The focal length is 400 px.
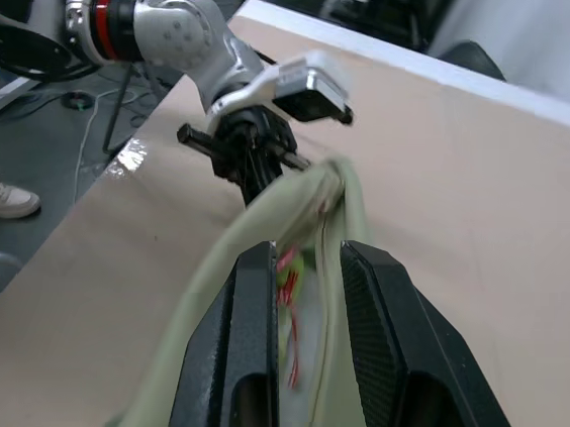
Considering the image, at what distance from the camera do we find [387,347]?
6.6 centimetres

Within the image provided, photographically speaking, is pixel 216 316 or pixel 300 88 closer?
pixel 216 316

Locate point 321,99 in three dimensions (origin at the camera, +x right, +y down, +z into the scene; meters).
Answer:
(0.026, -0.080, 0.280)

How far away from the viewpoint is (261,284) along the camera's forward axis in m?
0.076

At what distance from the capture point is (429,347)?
0.213 feet

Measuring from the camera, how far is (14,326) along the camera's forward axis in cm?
25.0

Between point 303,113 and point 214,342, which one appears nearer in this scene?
point 214,342

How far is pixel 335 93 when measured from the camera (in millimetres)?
283

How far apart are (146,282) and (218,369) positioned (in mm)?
255

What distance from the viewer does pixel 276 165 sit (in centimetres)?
30.6

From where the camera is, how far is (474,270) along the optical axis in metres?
0.406

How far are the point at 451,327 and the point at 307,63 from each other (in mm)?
236

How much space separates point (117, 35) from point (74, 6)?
0.038 metres

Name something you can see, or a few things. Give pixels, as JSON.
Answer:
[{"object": "green plush keychain", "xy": [293, 271]}]

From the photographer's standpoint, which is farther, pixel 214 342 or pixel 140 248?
pixel 140 248

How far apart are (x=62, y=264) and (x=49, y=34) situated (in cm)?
18.6

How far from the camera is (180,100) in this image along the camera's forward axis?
46.8cm

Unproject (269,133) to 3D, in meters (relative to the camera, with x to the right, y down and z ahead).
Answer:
(-0.012, -0.059, 0.296)
